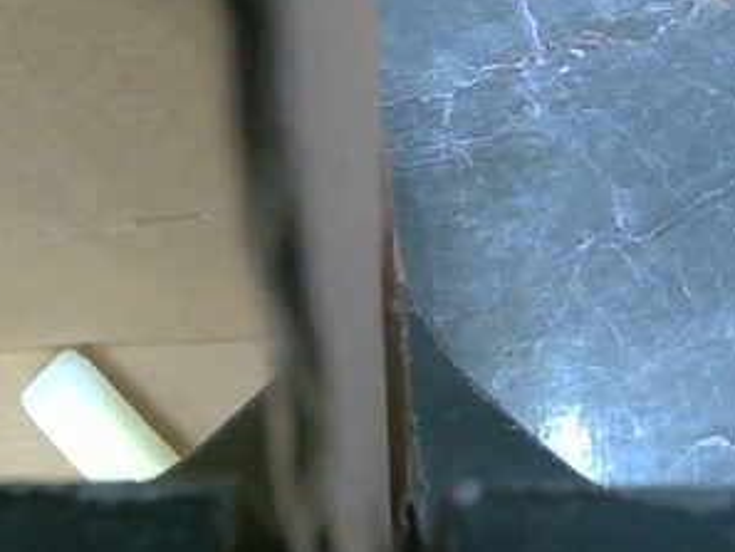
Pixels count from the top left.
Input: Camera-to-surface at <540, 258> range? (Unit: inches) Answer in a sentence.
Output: The picture puts the surface at <540, 258> at a depth of 11.7 inches.
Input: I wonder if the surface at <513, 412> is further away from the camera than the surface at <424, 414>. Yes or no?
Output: yes
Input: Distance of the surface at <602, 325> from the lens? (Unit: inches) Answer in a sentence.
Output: The z-distance from the camera to the surface at <602, 325> is 11.6 inches.
